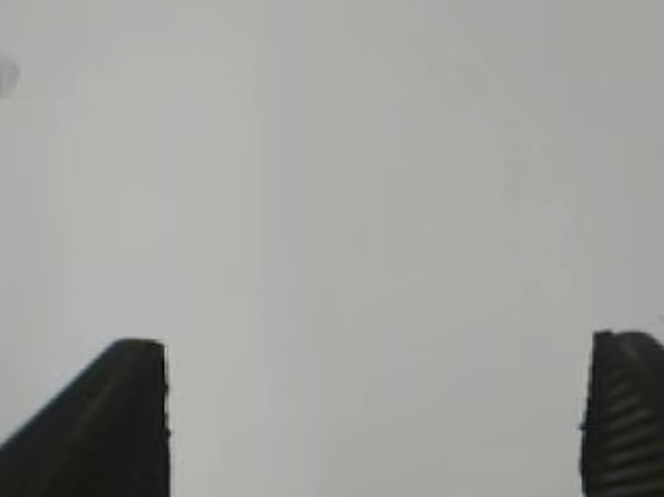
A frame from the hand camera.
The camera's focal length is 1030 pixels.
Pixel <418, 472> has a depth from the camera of 358 millimeters.
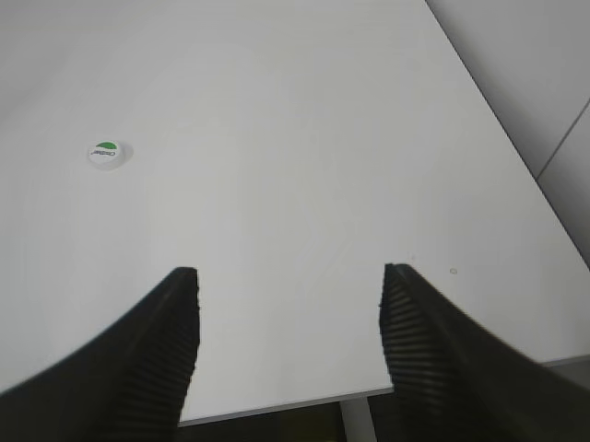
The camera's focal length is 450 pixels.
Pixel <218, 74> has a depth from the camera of 538 millimeters.
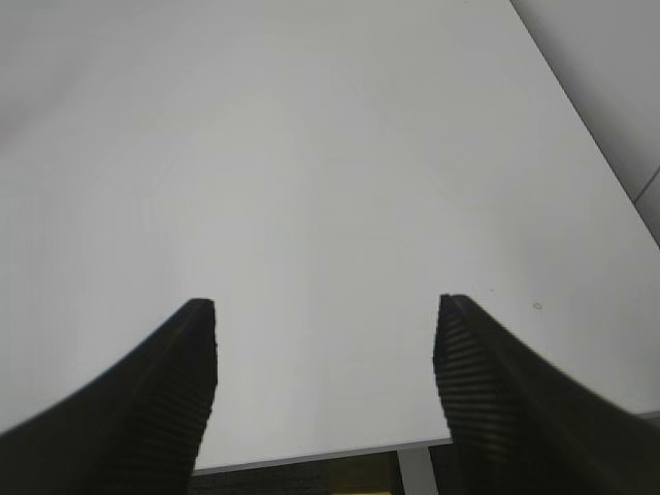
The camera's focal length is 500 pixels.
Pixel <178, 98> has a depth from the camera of 518 millimeters.
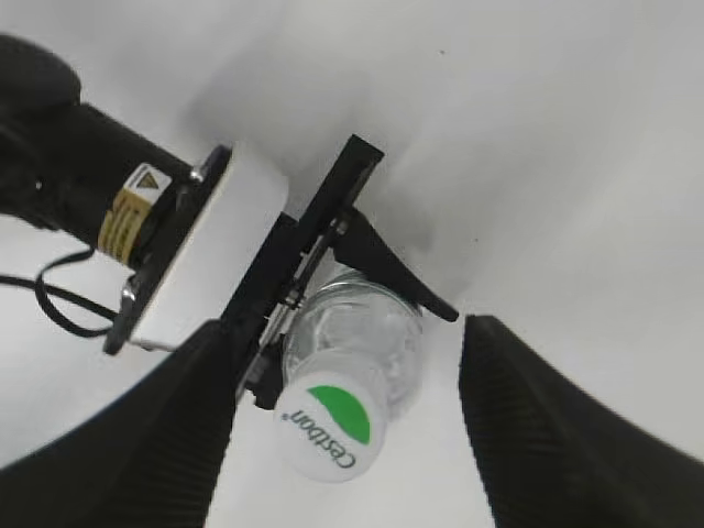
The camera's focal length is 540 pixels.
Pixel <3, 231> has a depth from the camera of 347 millimeters.
